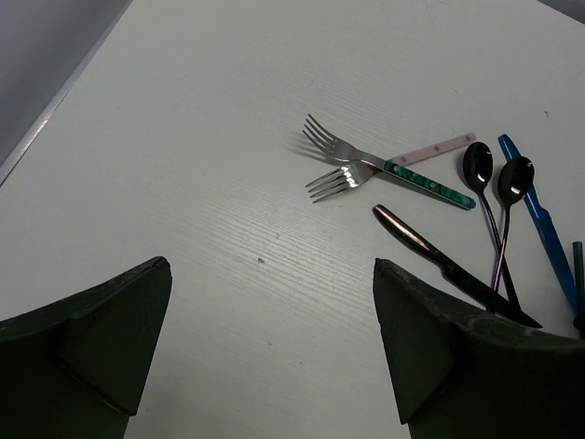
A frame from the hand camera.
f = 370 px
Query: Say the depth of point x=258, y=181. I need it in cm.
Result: That's 37.8 cm.
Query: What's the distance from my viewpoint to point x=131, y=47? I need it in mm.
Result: It's 391 mm away.
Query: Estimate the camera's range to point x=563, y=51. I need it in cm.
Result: 49.6 cm.
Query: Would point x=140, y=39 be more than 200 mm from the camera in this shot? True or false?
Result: true
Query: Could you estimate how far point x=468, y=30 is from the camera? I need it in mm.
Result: About 478 mm from the camera.
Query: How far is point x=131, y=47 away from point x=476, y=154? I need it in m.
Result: They're about 0.394 m apart.
